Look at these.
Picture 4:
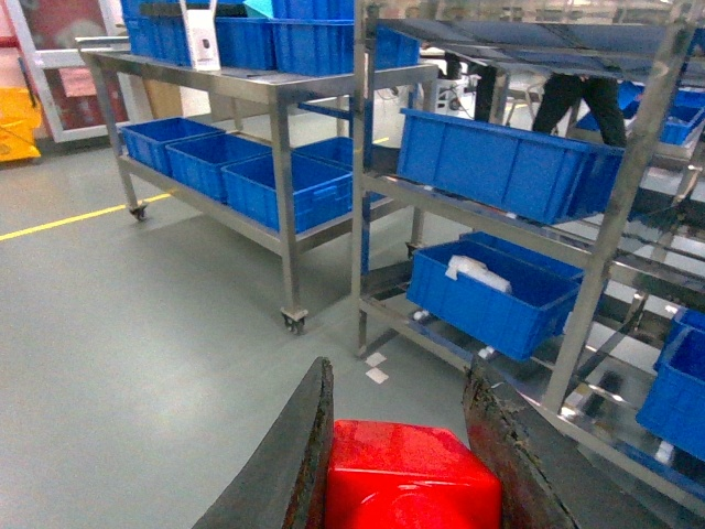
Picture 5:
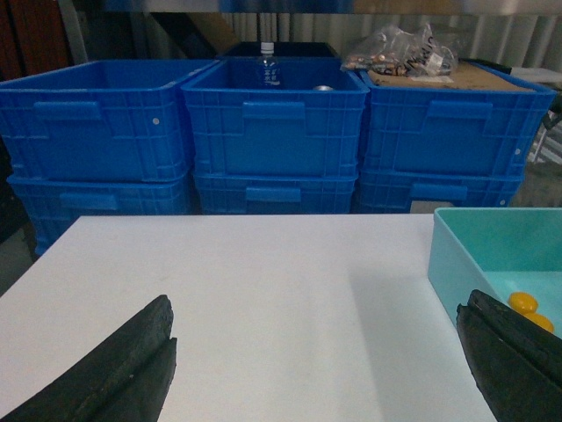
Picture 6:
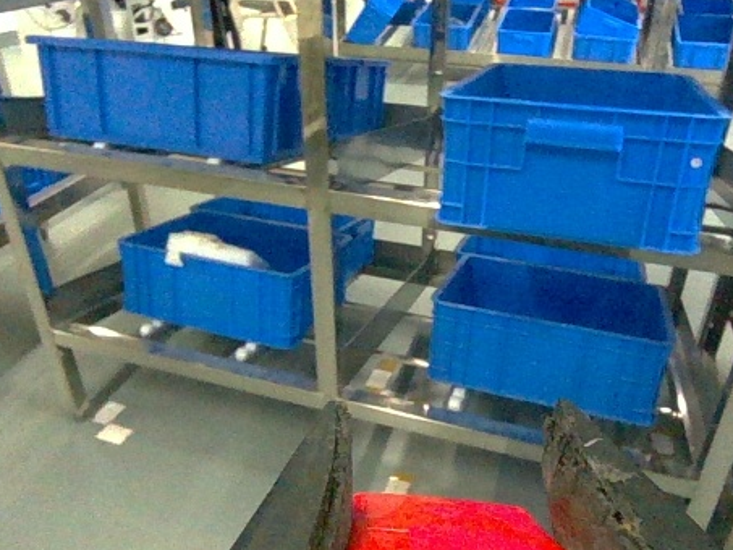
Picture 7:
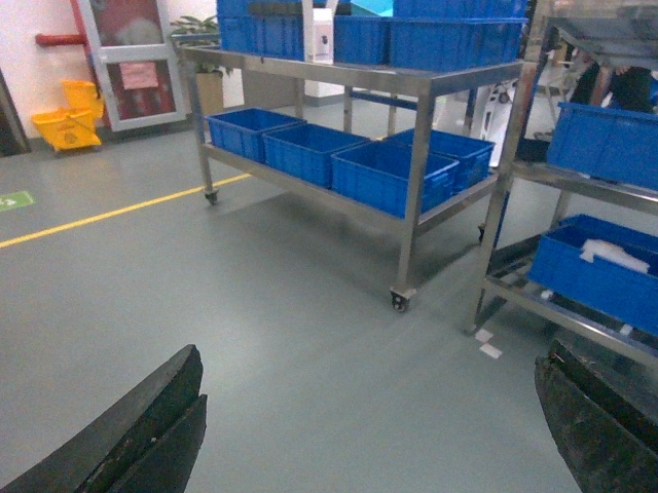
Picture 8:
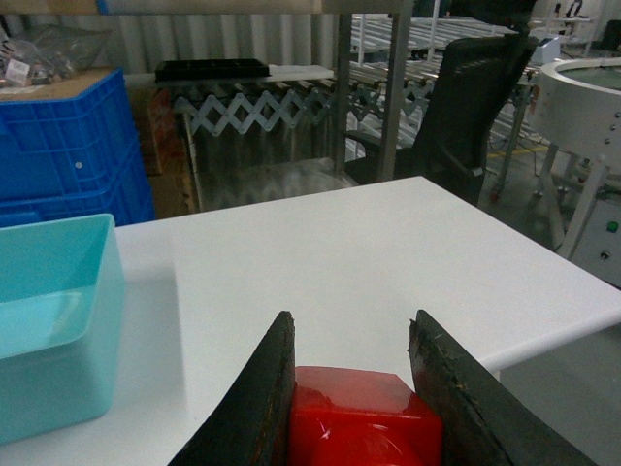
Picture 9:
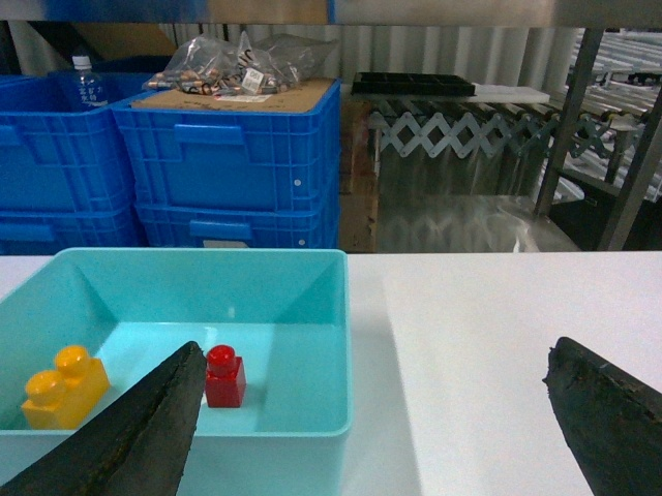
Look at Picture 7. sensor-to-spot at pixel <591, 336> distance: 1220mm.
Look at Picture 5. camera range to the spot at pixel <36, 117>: 561mm.
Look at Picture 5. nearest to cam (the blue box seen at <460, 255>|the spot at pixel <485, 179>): The blue box seen at <460, 255>.
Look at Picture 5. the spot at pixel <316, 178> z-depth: 651mm.
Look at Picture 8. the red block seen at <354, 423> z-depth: 76mm.
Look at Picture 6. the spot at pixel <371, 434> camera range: 1493mm.
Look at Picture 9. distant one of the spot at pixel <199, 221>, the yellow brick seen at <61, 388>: The spot at pixel <199, 221>.
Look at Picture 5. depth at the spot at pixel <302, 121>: 597mm.
